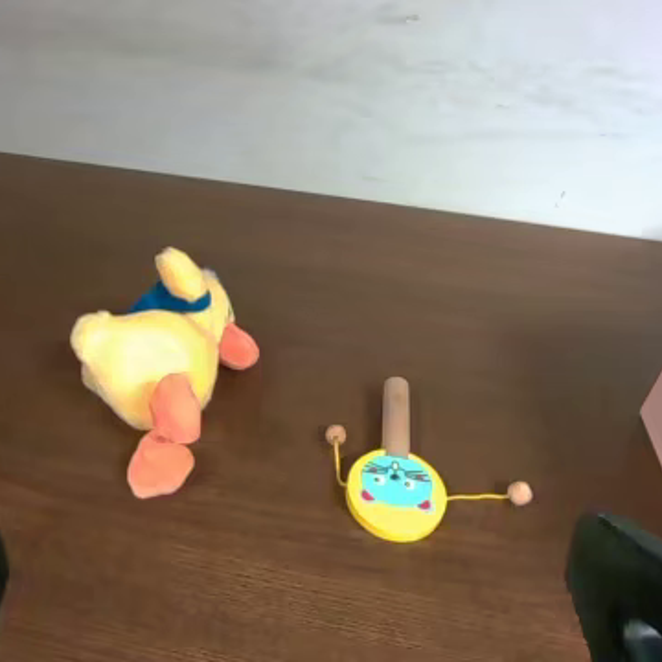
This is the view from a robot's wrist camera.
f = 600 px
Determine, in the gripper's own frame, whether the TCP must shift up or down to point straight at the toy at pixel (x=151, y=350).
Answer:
down
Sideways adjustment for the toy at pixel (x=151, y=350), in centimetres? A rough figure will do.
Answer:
left by 7 centimetres
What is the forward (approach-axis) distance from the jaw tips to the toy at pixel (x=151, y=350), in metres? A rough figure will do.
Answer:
0.20 metres
